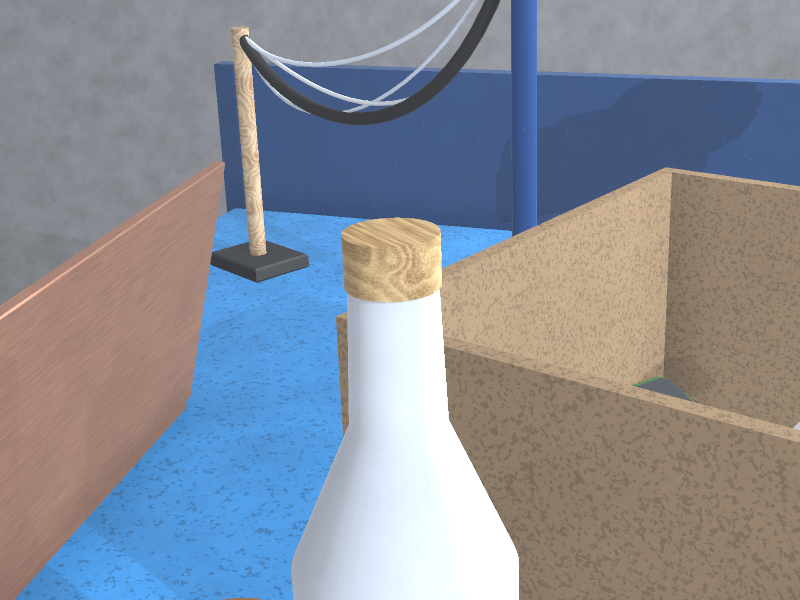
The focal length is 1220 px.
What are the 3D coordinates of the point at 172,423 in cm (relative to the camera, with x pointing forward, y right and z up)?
(94.6, -17.6, -9.5)

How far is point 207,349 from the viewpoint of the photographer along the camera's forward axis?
1.08 metres

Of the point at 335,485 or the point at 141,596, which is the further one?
the point at 141,596

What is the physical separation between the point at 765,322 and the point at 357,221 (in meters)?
0.77

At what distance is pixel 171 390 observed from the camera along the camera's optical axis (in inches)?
36.15

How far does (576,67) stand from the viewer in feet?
10.71

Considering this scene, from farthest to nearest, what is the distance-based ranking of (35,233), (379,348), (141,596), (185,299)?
(35,233), (185,299), (141,596), (379,348)

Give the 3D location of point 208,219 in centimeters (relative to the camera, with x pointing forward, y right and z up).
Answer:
(89.2, -14.0, 5.9)

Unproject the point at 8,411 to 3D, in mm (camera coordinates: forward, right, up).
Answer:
(647, -207, -59)

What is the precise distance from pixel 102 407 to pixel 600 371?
317 millimetres

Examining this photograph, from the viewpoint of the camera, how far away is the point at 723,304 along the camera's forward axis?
29.02 inches

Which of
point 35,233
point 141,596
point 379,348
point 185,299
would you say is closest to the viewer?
point 379,348

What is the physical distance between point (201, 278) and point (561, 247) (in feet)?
1.16

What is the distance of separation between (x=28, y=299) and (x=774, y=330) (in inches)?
16.64

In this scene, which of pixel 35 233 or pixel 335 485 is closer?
pixel 335 485

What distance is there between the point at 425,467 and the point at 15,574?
42.8 cm

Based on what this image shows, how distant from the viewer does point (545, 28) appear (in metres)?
3.22

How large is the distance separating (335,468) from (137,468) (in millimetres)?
520

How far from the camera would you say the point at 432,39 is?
3209mm

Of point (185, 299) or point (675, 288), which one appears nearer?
point (675, 288)

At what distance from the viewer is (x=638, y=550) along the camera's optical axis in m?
0.46

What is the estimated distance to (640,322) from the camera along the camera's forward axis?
2.426 ft

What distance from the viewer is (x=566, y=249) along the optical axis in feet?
2.15
